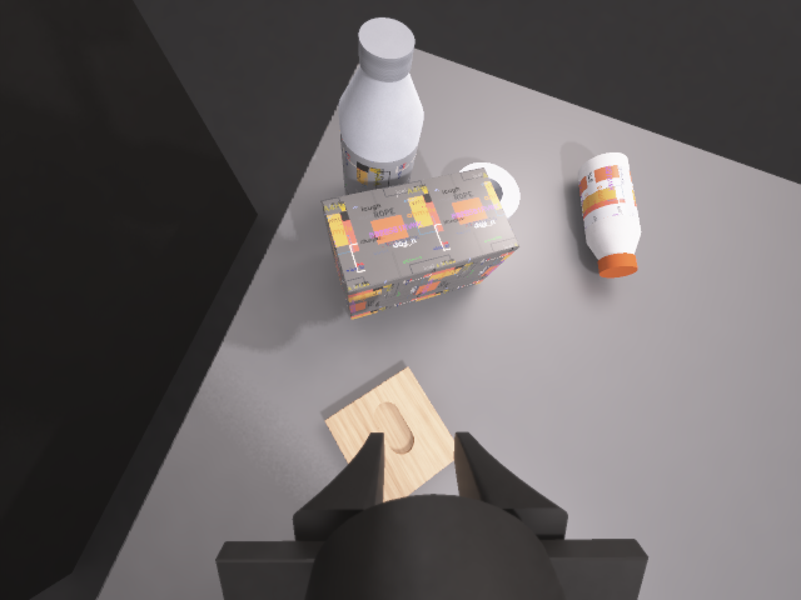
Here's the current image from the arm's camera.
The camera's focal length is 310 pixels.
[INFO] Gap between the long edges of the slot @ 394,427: 20 millimeters
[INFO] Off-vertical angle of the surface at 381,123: 28 deg
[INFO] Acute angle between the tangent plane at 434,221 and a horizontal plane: 0 deg
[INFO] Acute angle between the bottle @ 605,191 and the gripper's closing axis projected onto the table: 87 deg
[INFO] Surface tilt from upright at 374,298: 0 deg
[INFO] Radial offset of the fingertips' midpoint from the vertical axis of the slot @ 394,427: 3 millimeters
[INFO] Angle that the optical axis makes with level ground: 72 deg
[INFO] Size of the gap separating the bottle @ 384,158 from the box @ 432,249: 12 millimeters
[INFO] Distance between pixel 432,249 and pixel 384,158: 70 millimeters
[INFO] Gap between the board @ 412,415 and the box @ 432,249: 53 millimeters
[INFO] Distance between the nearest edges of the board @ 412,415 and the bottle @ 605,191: 202 millimeters
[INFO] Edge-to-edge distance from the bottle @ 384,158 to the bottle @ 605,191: 181 millimeters
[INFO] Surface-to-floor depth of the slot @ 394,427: 5 millimeters
